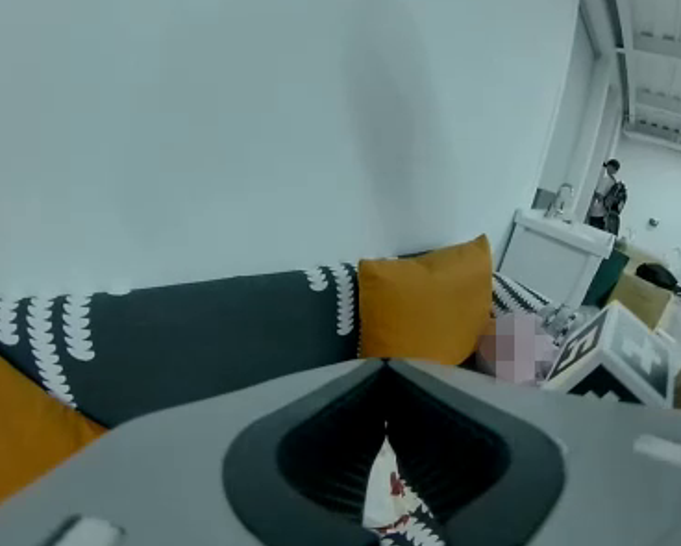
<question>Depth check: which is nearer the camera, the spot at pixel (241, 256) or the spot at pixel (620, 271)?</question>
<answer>the spot at pixel (241, 256)</answer>
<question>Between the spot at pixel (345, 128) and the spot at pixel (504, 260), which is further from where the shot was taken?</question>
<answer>the spot at pixel (504, 260)</answer>
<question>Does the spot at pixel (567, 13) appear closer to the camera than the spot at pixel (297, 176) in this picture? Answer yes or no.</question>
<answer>no</answer>
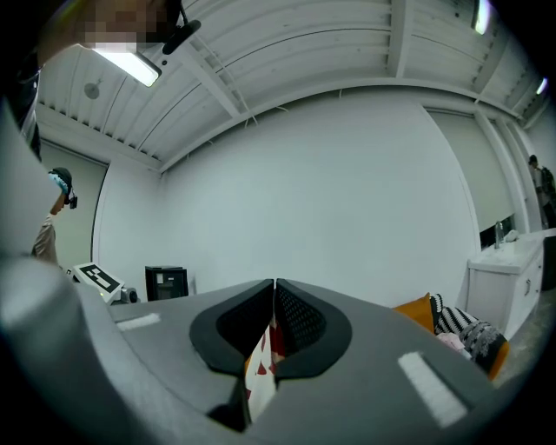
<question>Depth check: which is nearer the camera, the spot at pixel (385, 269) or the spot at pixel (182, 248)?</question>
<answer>the spot at pixel (385, 269)</answer>
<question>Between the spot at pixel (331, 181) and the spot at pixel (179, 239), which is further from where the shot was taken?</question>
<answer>the spot at pixel (179, 239)</answer>
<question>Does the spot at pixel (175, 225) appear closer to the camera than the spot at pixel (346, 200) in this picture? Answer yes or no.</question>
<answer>no</answer>
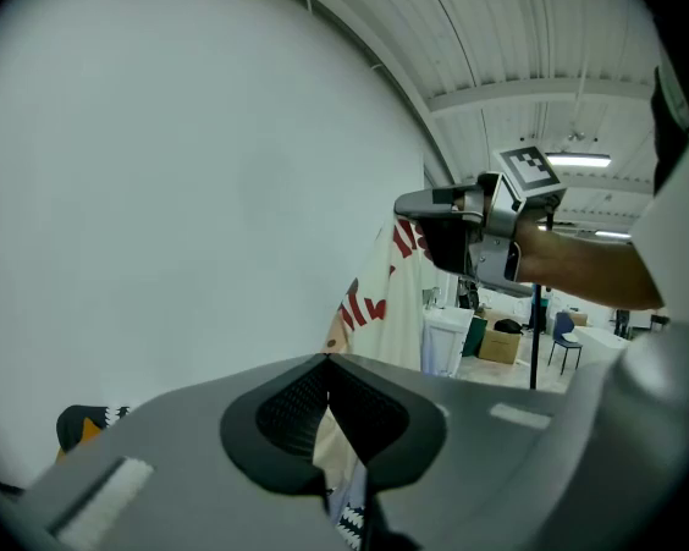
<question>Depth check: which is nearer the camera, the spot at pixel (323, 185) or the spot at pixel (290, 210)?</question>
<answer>the spot at pixel (290, 210)</answer>
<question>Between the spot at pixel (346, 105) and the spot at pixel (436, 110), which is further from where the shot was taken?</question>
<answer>the spot at pixel (436, 110)</answer>
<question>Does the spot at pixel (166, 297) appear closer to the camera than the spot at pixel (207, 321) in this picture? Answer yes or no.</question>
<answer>yes</answer>
